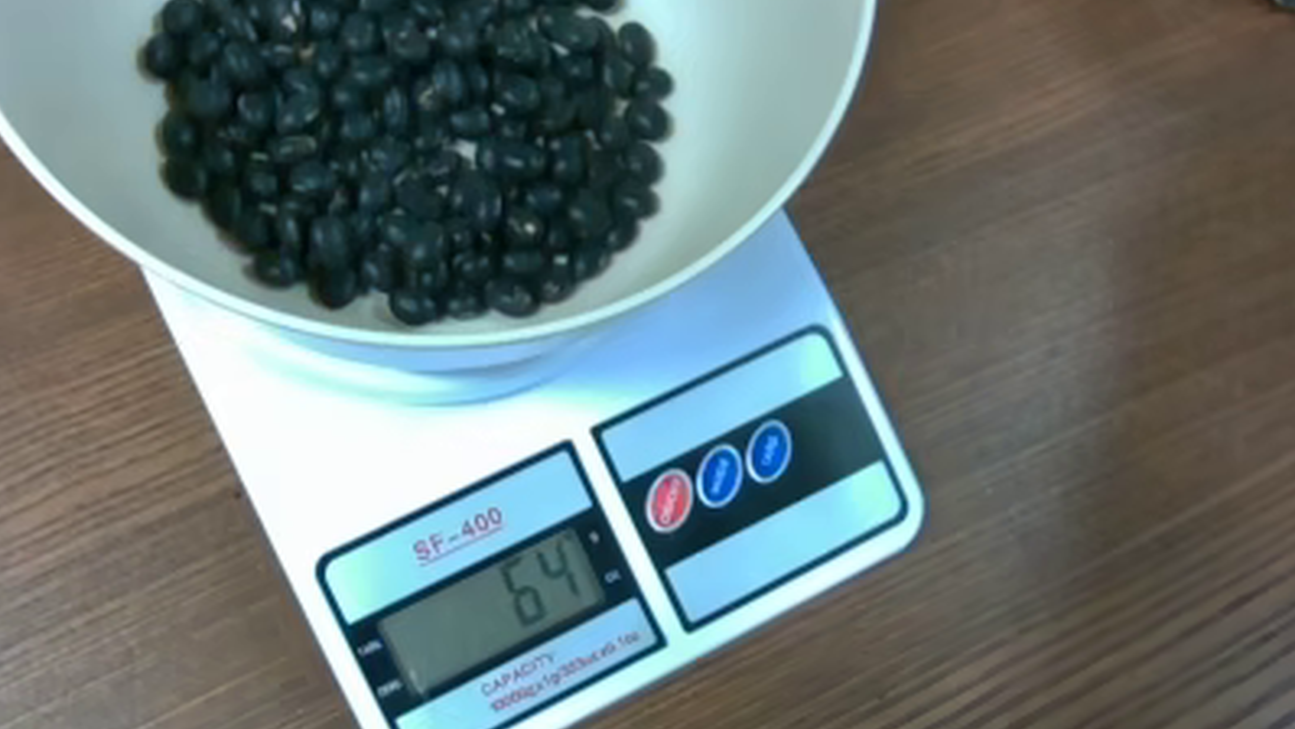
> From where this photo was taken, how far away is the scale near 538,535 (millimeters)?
254 mm.
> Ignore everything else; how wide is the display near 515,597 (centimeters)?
2 cm.
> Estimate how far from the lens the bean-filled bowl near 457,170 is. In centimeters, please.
24 cm.
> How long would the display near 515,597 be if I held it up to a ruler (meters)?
0.05 m.
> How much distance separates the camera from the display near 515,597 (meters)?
0.25 m.
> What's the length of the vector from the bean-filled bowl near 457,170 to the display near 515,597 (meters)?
0.10 m.
